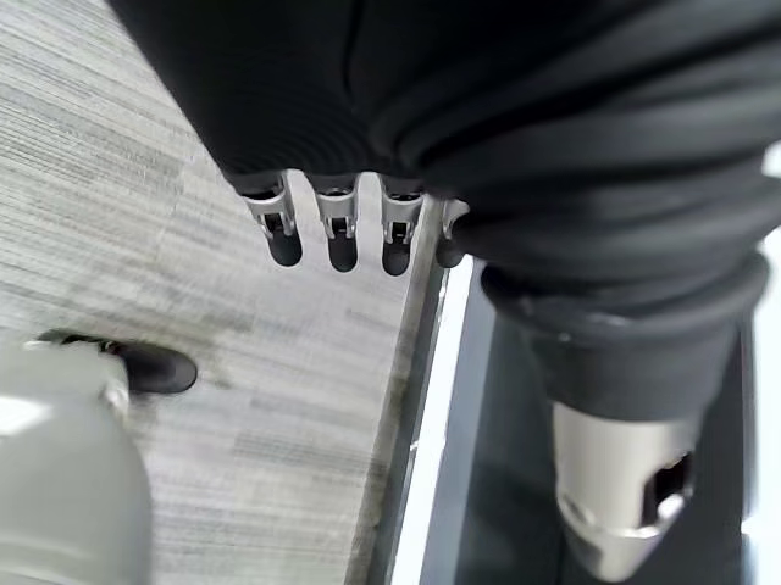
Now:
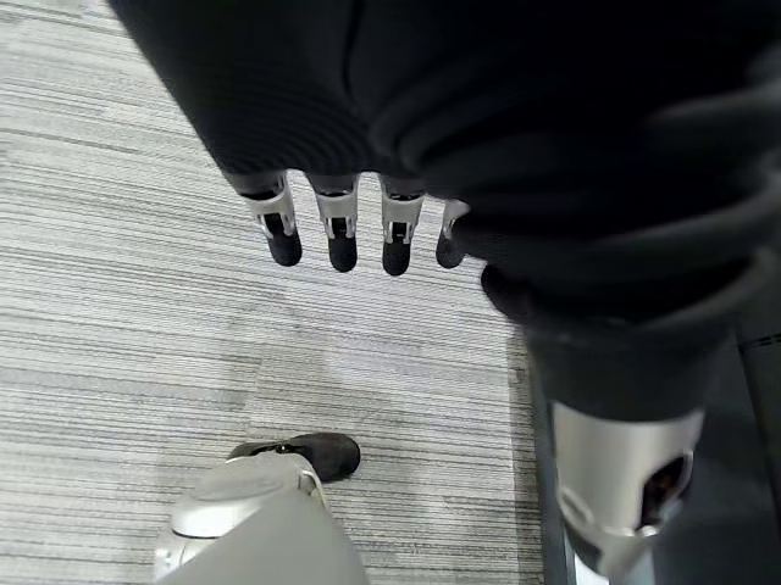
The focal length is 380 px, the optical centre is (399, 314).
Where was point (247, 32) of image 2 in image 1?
on the gripper
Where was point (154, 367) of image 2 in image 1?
[68, 84]
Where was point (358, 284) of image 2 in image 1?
hidden
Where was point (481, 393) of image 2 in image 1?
hidden
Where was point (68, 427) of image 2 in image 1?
out of view
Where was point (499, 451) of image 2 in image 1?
hidden
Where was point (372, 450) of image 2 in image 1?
hidden
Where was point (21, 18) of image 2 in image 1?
out of view
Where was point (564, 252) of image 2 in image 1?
on the gripper
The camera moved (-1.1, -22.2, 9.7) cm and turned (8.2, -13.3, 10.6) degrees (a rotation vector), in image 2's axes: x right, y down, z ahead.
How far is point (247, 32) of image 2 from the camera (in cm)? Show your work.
Match in image 1: it moves with the camera, so can't triangulate
Depth ≈ 5.2 cm
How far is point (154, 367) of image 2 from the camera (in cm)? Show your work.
Match in image 1: (68, 84)
Lens distortion: small
With the camera's turn undone = (68, 84) rotated by (-8.2, 13.3, -10.6) degrees = (188, 224)
Shift in y = 224 - 367 = -143 px
Pixels from centre = 224 - 314 = -90 px
Depth = (focal length * move down - pixels from centre * move ahead) / shift = (380 * (-22.2) - (-90) * 9.7) / (-143) = (-8436 - (-873)) / (-143) = -7563 / (-143) = 52.9 cm
